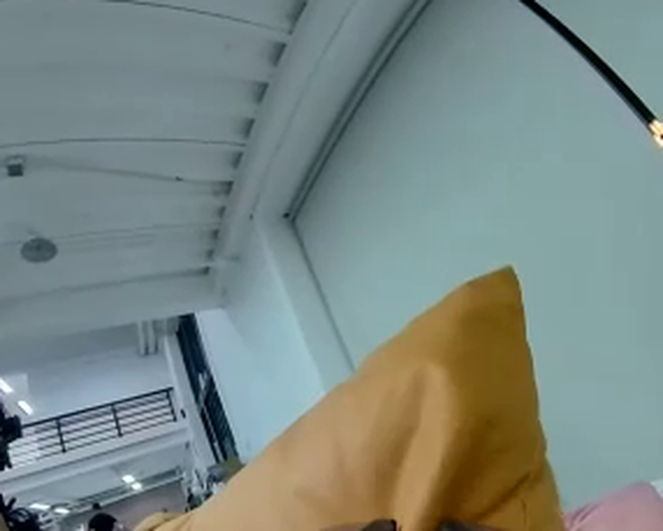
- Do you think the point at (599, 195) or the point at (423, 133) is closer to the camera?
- Of the point at (599, 195) and the point at (423, 133), the camera is closer to the point at (599, 195).
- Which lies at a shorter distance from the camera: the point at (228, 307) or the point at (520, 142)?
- Between the point at (228, 307) and the point at (520, 142), the lens is nearest to the point at (520, 142).
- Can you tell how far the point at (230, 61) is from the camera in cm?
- Relative to the camera, the point at (230, 61) sits at a depth of 182 centimeters.
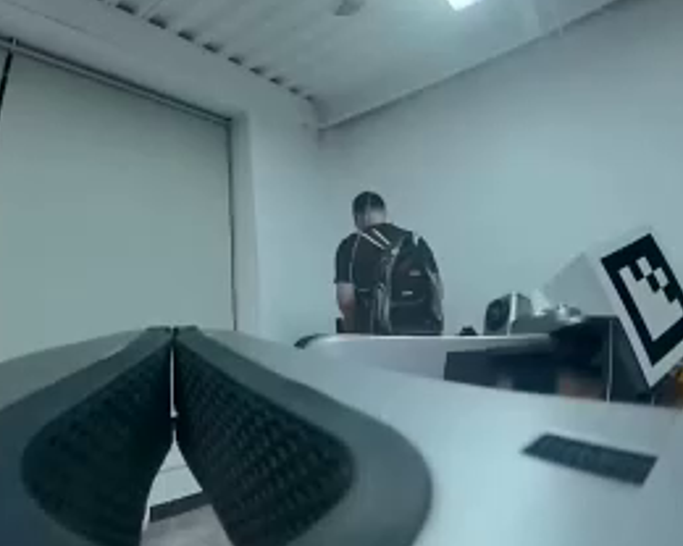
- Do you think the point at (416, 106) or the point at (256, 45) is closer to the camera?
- Of the point at (416, 106) and the point at (256, 45), the camera is closer to the point at (256, 45).
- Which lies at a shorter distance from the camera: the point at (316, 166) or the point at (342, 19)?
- Between the point at (316, 166) and the point at (342, 19), the lens is nearest to the point at (342, 19).
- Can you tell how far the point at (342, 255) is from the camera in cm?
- Relative to the camera, the point at (342, 255) sits at a depth of 234 centimeters.
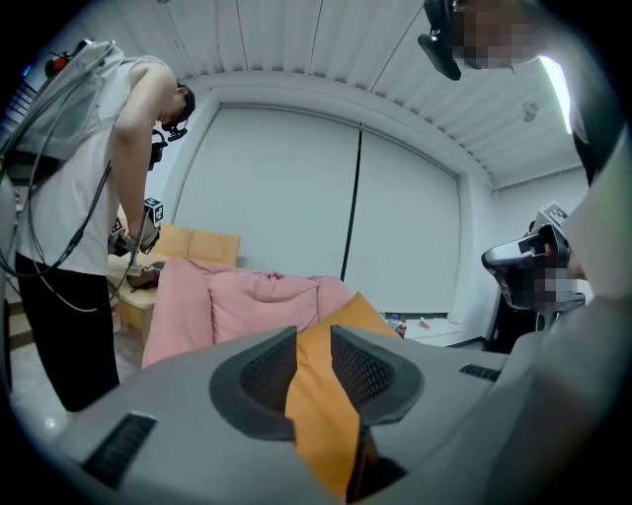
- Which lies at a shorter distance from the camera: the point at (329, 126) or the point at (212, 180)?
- Between the point at (329, 126) and the point at (212, 180), the lens is nearest to the point at (212, 180).
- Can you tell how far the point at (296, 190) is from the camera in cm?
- Relative to the camera, the point at (296, 190) sits at a depth of 133 centimeters.
